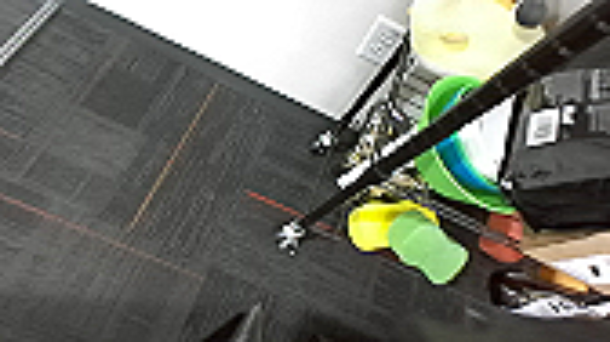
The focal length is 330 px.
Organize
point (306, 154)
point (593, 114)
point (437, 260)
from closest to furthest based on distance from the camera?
point (593, 114) < point (437, 260) < point (306, 154)

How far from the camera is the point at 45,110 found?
3.045ft

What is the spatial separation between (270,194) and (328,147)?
23.9cm

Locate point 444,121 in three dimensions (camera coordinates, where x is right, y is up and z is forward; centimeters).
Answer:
(15.2, 6.2, 34.4)

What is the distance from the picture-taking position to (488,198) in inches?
16.46

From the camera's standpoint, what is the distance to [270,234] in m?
0.994

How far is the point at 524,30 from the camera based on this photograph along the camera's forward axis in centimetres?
46.2

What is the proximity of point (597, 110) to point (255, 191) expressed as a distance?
2.697 feet

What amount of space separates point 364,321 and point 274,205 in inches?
17.75

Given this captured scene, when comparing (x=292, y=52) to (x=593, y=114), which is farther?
(x=292, y=52)

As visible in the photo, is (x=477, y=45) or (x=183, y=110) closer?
(x=477, y=45)

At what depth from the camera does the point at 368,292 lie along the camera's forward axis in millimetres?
1024

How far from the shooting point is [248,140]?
1071mm

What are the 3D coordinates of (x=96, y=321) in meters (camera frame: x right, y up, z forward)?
(-0.506, -0.351, 0.800)

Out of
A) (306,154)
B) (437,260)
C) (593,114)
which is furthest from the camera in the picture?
(306,154)

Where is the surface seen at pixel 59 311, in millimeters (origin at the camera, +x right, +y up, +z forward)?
(-586, -318, 786)

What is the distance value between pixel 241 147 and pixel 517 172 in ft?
2.650

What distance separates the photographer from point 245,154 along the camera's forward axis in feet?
3.453

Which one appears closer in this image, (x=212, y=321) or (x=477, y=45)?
(x=477, y=45)

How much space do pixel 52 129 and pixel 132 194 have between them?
0.294 m

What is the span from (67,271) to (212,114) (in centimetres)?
59.1

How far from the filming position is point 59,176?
2.900ft

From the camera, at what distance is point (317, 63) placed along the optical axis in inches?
34.55
